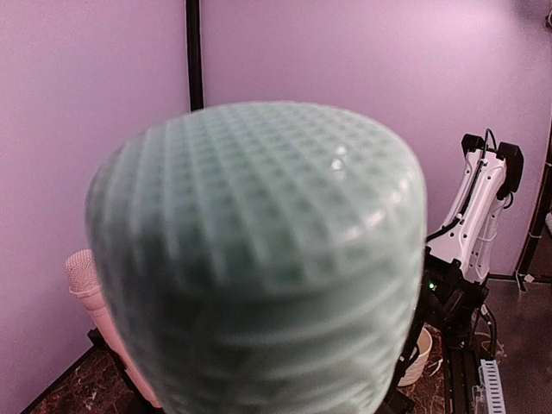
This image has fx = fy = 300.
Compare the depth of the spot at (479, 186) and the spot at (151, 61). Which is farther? the spot at (151, 61)
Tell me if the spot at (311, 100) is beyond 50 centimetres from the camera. yes
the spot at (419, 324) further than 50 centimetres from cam no
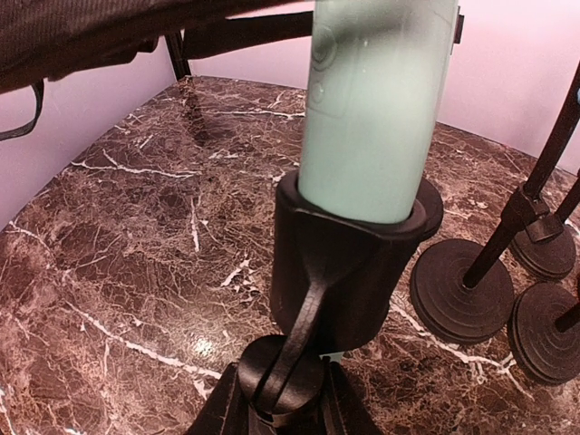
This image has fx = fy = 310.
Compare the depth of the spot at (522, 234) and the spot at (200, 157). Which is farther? the spot at (200, 157)
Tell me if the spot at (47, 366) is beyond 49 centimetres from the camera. no
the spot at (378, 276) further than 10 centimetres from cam no
